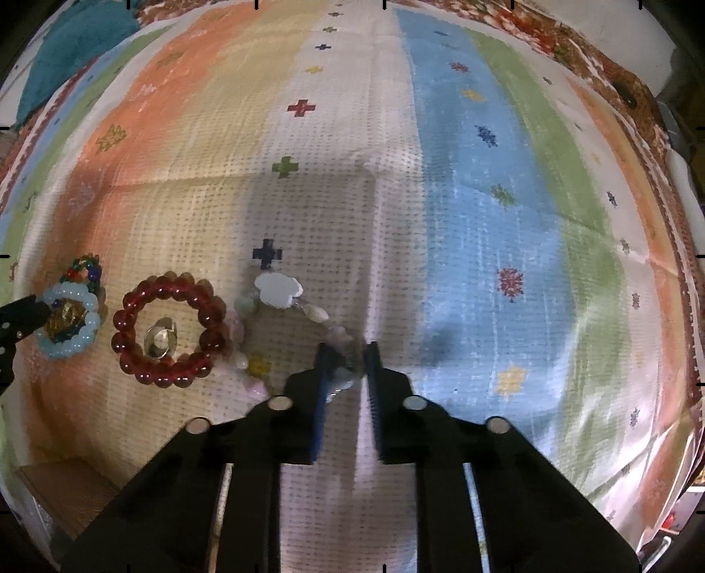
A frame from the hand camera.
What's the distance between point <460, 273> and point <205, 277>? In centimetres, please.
13.4 centimetres
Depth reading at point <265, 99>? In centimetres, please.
16.1 centimetres
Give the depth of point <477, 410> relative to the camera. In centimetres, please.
12.1 centimetres
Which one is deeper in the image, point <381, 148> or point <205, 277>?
point <381, 148>
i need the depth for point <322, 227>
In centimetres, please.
13.7 centimetres
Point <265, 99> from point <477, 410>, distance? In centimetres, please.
24.8 centimetres
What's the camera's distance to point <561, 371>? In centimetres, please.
13.0 centimetres
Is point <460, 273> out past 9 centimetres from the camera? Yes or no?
yes
